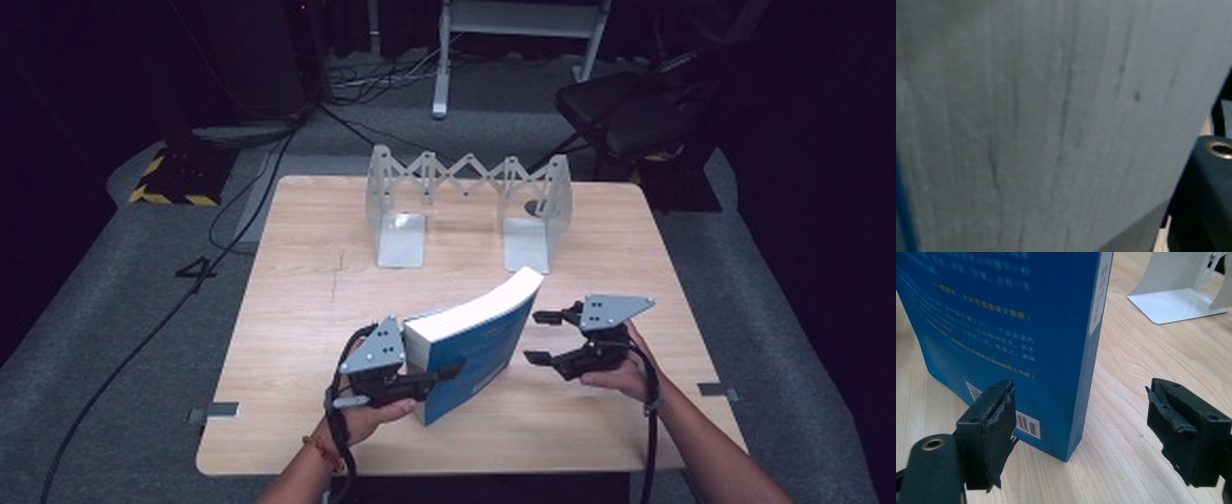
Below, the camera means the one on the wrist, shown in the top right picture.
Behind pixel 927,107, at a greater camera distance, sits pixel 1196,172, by 4 cm.
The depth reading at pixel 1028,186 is 5 cm.
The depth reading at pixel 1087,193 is 6 cm.
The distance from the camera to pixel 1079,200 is 6 cm.
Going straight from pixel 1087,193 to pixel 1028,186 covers 1 cm.
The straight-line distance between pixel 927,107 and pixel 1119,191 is 4 cm.
